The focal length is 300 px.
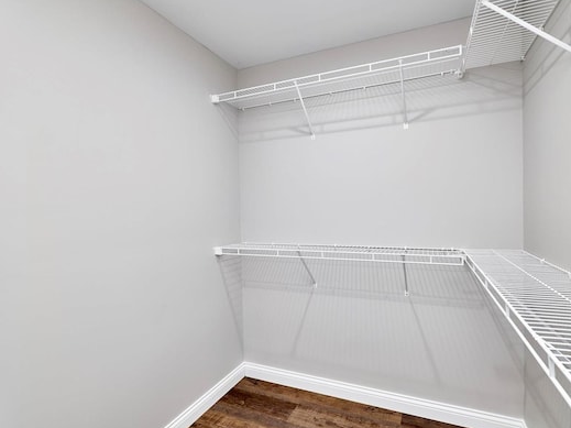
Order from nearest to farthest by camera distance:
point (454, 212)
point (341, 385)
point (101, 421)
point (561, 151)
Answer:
point (561, 151), point (101, 421), point (454, 212), point (341, 385)

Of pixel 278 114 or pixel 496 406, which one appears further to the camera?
pixel 278 114

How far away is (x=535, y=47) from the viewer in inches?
53.6

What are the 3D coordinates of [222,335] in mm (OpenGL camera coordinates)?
(-439, -865, -2175)

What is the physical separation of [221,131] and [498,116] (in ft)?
5.78

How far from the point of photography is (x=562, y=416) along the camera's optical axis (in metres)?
1.10

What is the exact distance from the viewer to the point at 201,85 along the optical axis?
2031 millimetres

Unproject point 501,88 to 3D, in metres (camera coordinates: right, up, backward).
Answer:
(1.21, 0.70, -1.59)

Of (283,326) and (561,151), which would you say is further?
(283,326)

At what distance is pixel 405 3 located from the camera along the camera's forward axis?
1.58 m

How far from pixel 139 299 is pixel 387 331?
149 cm

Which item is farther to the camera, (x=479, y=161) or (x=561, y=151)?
(x=479, y=161)

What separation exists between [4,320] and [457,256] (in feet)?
6.32

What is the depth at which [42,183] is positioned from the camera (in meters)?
1.24

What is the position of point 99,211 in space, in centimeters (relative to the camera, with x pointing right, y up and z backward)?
(-84, 1, -143)

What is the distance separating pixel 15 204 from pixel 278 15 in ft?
5.02

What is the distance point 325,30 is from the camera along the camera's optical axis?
1.82 m

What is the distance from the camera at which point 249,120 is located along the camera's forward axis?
2338 mm

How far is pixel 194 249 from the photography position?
1.94 metres

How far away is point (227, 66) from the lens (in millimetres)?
2261

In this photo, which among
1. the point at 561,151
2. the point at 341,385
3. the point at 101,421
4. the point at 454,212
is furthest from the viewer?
the point at 341,385

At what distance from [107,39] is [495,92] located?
2.03 metres

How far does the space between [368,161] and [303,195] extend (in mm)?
514
